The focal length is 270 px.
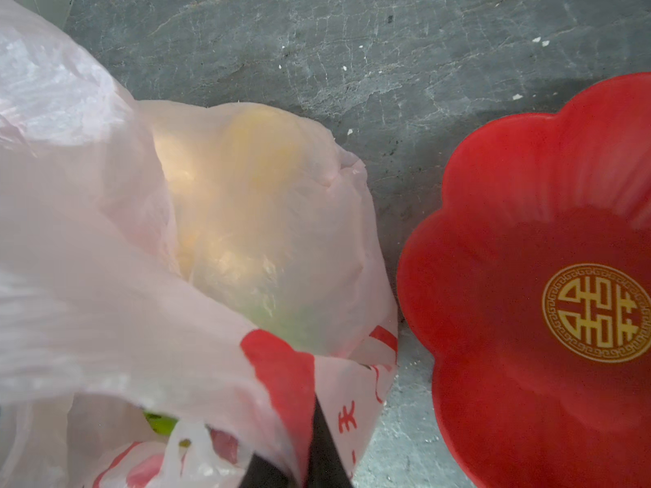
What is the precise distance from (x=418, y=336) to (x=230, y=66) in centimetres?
33.3

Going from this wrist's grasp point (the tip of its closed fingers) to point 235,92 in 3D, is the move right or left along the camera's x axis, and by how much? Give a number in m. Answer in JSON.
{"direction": "left", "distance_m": 0.094}

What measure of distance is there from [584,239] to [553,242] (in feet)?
0.061

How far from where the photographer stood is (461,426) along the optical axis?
164mm

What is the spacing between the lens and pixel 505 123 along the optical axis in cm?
19.2

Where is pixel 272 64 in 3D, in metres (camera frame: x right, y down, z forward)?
(-0.061, -0.190, 0.304)

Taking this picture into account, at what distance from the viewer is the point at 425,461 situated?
201 millimetres

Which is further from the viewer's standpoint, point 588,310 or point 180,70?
point 180,70

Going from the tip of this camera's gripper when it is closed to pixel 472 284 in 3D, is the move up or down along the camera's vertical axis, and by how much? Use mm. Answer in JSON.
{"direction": "up", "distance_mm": 22}

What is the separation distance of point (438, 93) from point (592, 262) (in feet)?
0.562

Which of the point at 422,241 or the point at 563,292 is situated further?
the point at 563,292

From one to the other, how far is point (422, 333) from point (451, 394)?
35 millimetres

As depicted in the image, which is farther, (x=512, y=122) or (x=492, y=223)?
(x=492, y=223)

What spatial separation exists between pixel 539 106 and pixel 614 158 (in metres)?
0.068

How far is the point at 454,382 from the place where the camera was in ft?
0.568

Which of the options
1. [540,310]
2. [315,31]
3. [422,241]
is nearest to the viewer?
[422,241]

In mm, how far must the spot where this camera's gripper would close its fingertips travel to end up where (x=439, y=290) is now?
135

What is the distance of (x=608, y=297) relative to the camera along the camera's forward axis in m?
0.206

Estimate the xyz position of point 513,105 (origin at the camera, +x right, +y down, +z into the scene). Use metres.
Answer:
(0.156, -0.109, 0.248)

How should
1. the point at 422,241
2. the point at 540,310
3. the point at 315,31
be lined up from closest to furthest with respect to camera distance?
1. the point at 422,241
2. the point at 540,310
3. the point at 315,31

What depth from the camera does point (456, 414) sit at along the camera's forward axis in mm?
166

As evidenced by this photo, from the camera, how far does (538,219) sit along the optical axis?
0.729ft

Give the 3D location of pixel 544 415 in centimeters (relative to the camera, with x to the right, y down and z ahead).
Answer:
(13.9, 10.3, 19.2)

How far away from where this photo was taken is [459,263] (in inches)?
8.24

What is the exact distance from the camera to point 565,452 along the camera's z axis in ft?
0.586

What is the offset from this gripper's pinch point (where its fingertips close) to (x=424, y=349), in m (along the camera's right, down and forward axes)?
(0.085, 0.025, 0.123)

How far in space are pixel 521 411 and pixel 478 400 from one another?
0.035 metres
